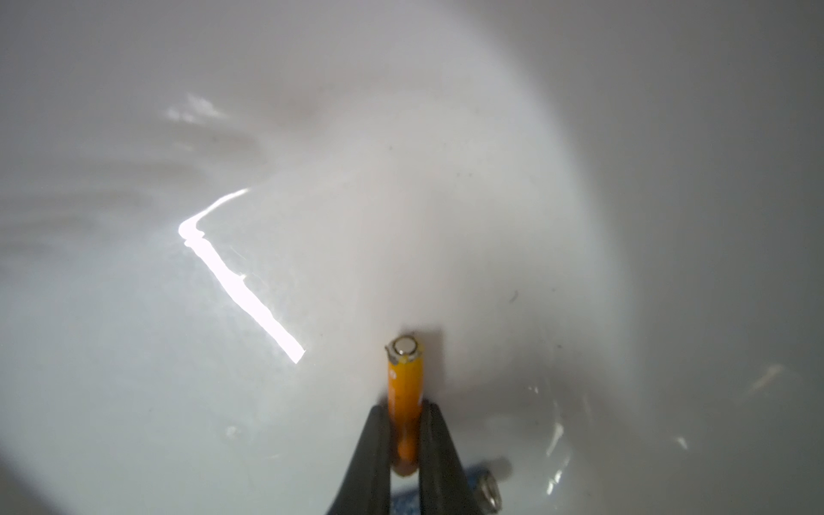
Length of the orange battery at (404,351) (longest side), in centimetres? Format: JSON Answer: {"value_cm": 4.2}
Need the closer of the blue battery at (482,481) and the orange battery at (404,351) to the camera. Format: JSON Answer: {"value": "orange battery"}
